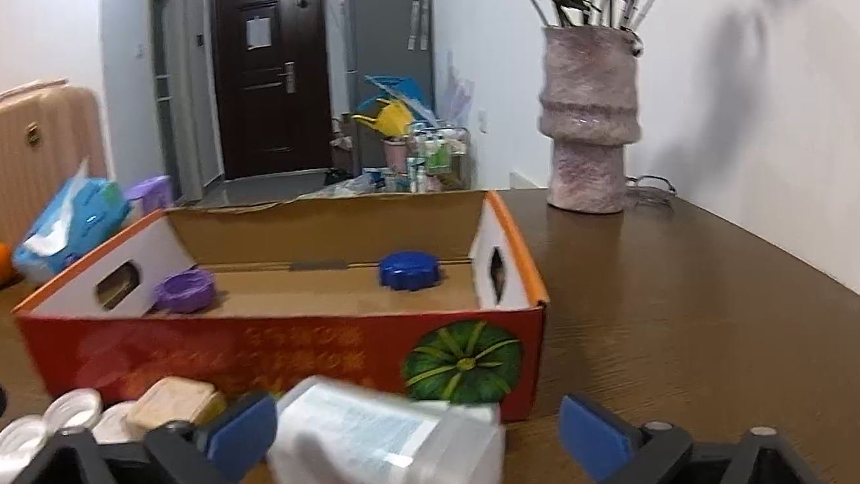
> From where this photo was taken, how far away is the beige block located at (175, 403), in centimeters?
around 22.2 centimeters
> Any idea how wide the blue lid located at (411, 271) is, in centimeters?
around 5.3 centimeters
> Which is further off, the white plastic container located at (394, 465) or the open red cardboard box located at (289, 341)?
the open red cardboard box
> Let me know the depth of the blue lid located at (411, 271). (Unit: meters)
around 0.407 meters
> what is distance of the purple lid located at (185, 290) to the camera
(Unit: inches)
around 15.4 inches
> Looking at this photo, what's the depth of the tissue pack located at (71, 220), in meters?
around 0.412 meters
